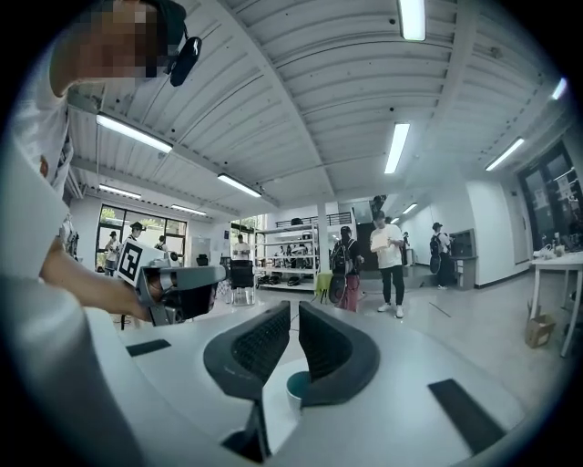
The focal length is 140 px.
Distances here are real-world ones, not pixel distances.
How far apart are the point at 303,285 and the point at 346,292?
84.38 inches

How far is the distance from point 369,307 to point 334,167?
9.802 ft

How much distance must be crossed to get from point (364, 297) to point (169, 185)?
5.70 metres

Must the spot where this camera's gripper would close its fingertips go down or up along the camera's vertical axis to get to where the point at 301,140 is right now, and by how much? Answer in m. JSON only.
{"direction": "up", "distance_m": 1.611}

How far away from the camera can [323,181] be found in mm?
3379

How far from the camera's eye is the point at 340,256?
211.4 centimetres

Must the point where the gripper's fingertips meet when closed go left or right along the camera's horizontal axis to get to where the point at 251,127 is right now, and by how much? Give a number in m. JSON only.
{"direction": "left", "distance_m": 0.633}

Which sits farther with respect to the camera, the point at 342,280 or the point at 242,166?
the point at 242,166

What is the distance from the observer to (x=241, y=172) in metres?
2.85

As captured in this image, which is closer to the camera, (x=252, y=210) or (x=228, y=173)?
(x=228, y=173)

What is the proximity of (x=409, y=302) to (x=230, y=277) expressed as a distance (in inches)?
145.65

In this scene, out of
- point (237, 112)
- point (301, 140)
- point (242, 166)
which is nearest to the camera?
point (237, 112)

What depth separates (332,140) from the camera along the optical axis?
2.04 meters

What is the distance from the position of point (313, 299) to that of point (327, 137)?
3.35 meters

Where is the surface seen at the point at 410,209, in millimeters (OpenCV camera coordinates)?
(4229, -877, 4107)

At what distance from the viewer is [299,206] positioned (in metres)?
4.37

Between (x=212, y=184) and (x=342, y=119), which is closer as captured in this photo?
(x=342, y=119)

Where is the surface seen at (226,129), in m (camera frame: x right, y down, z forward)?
(-1.040, -1.599, 1.686)

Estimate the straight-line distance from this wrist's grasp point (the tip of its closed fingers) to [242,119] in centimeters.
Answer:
234.8

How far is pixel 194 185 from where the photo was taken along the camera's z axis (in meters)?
3.06

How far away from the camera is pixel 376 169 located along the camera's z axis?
2736mm

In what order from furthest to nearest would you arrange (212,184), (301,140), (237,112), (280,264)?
(280,264)
(212,184)
(301,140)
(237,112)

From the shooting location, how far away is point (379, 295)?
2851 millimetres

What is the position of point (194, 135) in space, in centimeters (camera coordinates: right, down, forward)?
(-161.6, -158.7, 165.8)

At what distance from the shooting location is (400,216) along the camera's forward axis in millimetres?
5309

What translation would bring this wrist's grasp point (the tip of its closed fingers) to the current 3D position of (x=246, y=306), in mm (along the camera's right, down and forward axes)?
(-1014, 1497, 2547)

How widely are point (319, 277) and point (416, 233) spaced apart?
14.868 feet
